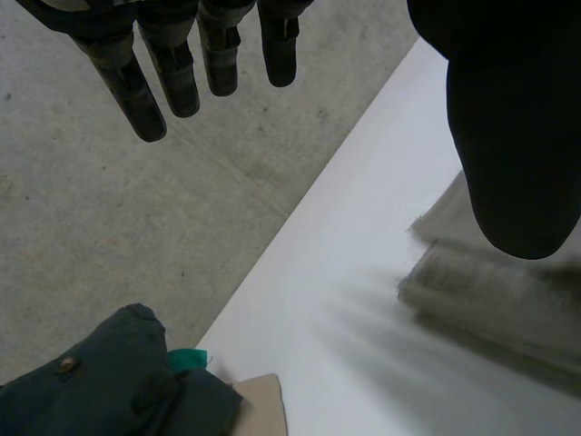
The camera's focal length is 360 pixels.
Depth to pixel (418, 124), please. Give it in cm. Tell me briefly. The estimated depth of pixel (418, 124) from the camera is 48.9 cm.
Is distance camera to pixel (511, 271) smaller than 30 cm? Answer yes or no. yes
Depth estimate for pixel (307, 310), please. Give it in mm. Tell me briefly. Pixel (307, 310) has a depth from the camera of 403 mm.
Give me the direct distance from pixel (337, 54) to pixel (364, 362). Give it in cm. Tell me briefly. The real-world distance between pixel (337, 54) and pixel (364, 362) is approximately 65.5 cm.
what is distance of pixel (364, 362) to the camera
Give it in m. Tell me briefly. The camera sees pixel (364, 362) at a depth of 0.279 m.
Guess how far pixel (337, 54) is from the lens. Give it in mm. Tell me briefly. Pixel (337, 54) is at a depth of 744 mm.
